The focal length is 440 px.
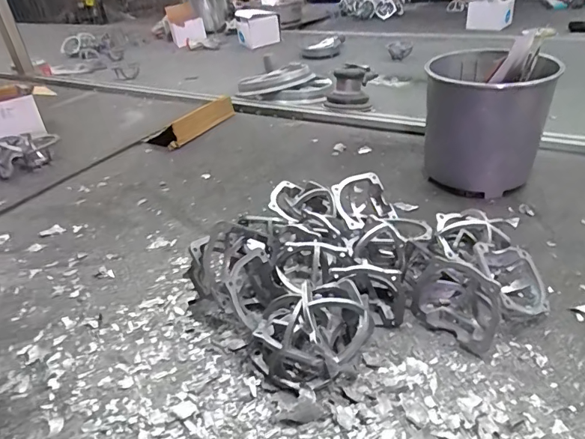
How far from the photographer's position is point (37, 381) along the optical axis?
17.53 inches

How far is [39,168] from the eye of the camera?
909mm

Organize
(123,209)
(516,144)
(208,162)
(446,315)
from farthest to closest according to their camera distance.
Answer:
1. (208,162)
2. (123,209)
3. (516,144)
4. (446,315)

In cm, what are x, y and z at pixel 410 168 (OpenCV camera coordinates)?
(21.2, -9.2, 78.6)

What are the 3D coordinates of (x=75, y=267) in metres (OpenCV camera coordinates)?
(-0.305, 0.067, 0.615)

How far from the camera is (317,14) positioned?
210.6cm

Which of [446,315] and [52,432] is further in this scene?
[446,315]

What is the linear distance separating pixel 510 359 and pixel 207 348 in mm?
305

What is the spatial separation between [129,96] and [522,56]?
107.6cm

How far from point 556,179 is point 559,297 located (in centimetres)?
29.3

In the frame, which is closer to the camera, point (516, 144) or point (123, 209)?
point (516, 144)

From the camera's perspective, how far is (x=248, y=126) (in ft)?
3.329

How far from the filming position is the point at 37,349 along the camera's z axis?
0.482 meters

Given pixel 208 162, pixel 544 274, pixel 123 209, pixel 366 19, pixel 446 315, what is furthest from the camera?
pixel 366 19

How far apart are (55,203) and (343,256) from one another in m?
0.567

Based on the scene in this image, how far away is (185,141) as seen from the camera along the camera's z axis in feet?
3.171

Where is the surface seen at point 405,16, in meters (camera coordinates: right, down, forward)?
(0.551, -0.992, 2.140)

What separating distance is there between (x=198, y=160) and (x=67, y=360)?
0.524 m

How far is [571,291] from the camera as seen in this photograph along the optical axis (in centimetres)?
49.8

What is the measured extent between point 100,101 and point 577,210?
122.6cm

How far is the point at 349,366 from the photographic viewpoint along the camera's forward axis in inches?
16.53

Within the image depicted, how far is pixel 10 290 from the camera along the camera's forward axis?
1.906 feet

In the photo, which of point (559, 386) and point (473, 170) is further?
point (473, 170)
